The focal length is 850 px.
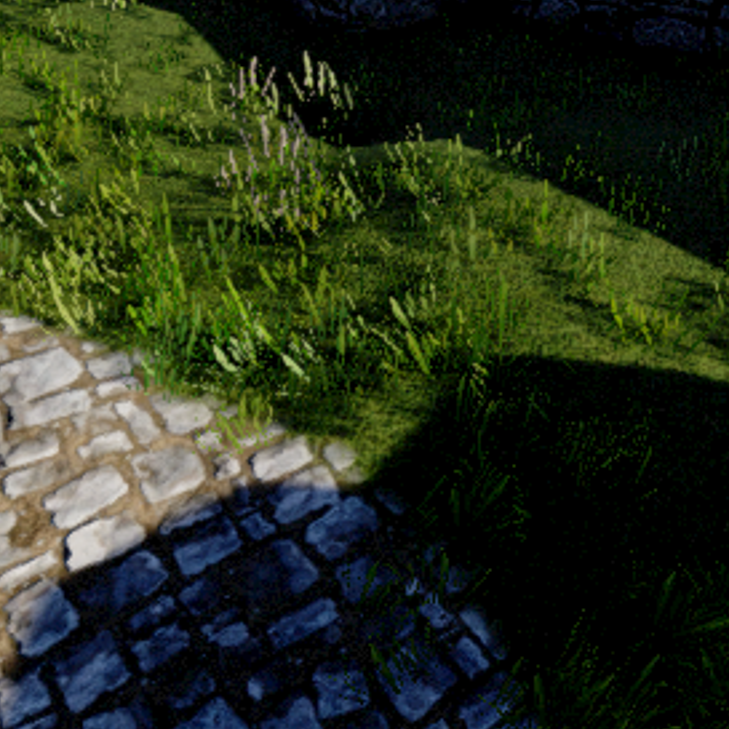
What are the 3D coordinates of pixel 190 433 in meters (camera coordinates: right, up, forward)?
(-1.08, -0.40, 5.86)

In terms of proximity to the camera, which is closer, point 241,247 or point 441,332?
point 441,332

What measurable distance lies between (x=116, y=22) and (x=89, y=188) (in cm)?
520

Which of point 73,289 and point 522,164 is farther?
point 522,164

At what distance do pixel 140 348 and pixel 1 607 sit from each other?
2.01 m

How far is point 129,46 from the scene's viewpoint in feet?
40.2

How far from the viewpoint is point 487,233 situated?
7.58 meters

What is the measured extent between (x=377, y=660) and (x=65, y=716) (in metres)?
1.52

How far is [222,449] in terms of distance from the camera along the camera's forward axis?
227 inches

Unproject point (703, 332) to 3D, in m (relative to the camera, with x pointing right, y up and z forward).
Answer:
(2.70, 0.27, 6.54)

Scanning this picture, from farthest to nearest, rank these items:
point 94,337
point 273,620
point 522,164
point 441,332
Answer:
point 522,164
point 94,337
point 441,332
point 273,620

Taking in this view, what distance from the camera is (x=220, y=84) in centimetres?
1185

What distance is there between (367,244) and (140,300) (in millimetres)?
1943

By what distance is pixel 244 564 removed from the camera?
518 centimetres

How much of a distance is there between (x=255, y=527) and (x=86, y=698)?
1.17 meters

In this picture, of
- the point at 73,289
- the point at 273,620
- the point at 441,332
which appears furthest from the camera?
the point at 73,289

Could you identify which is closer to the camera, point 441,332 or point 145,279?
point 441,332

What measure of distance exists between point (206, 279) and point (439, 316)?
2061 millimetres

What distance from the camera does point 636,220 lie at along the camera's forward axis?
316 inches

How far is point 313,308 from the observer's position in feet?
21.8

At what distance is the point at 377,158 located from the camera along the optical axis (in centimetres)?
943

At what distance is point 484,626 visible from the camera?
4.89m

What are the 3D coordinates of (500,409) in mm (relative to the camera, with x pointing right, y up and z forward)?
(946, -276, 5845)
